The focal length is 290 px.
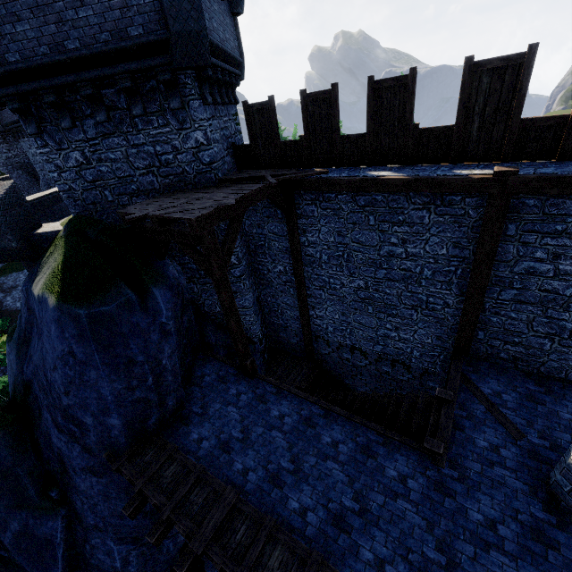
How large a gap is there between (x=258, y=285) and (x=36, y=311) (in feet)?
23.1

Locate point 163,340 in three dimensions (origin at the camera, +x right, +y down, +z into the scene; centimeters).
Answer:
(-315, 141, 734)

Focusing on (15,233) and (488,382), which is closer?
(488,382)

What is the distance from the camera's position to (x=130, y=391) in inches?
282

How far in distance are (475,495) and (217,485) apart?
5.16 m

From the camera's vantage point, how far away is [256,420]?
7.44m

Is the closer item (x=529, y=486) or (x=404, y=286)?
(x=529, y=486)

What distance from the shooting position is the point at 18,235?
8.83 m

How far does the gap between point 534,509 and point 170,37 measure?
1169 cm

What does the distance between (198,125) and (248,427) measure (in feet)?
26.0

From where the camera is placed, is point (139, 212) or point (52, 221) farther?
point (52, 221)

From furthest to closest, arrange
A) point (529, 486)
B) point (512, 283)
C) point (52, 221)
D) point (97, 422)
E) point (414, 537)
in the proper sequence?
point (52, 221) > point (97, 422) > point (512, 283) > point (529, 486) > point (414, 537)

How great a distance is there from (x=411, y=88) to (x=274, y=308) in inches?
329

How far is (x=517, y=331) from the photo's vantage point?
711cm

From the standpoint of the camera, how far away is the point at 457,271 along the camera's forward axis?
7141mm

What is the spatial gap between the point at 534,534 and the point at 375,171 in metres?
7.85

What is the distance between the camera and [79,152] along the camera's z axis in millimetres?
7953

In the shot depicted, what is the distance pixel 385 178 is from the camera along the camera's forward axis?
6.79 m

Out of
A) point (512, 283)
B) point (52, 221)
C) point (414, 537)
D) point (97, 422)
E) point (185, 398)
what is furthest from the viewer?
point (52, 221)

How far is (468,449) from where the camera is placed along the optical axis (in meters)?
6.15

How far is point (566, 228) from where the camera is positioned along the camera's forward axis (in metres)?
5.60

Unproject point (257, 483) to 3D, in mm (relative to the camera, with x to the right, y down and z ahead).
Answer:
(-609, 4264, 6188)

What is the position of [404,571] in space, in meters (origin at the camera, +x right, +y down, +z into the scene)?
(1.96, 4.73, 4.74)
